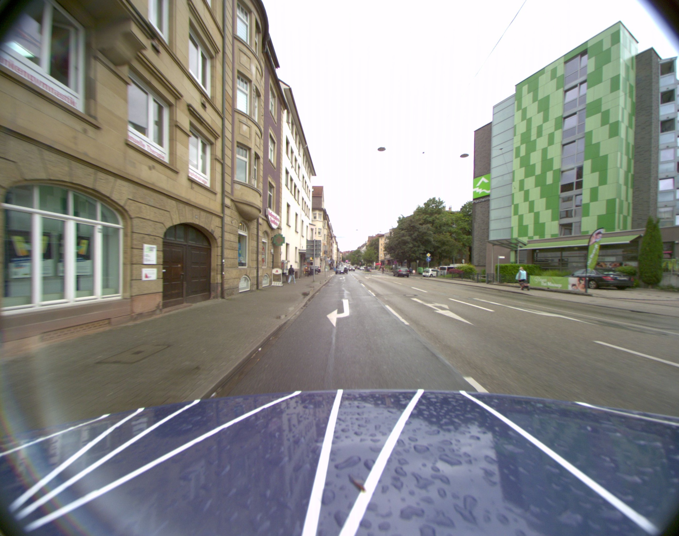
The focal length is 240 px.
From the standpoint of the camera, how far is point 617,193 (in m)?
20.4

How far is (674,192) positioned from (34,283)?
3957cm

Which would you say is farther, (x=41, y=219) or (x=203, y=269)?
(x=203, y=269)

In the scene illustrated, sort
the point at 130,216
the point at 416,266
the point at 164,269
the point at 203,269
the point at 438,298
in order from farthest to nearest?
1. the point at 416,266
2. the point at 438,298
3. the point at 203,269
4. the point at 164,269
5. the point at 130,216

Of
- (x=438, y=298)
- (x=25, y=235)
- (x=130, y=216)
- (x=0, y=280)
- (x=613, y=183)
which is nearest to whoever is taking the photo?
(x=0, y=280)

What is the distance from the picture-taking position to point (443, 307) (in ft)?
30.5

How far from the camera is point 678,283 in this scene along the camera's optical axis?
48.5ft

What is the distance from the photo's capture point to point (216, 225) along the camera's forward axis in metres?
9.46

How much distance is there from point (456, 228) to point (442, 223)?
4.72 metres

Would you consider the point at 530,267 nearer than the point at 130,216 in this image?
No

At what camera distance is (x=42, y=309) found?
4318 millimetres

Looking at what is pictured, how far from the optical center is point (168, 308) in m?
7.36

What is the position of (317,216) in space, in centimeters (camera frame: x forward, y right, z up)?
(5066, -487, 1141)

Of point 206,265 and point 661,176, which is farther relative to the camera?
point 661,176

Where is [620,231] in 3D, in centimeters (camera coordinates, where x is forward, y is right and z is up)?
(2086, 2448, 346)

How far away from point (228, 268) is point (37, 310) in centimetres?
637

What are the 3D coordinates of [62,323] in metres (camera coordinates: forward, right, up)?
(4.36, -5.10, -0.97)

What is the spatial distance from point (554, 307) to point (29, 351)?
1534 centimetres

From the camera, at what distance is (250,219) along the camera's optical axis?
12054mm

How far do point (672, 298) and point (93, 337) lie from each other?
23.5 metres

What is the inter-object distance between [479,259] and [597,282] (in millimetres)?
17699

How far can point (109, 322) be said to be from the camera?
17.2 ft

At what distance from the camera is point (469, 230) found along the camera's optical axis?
221 feet
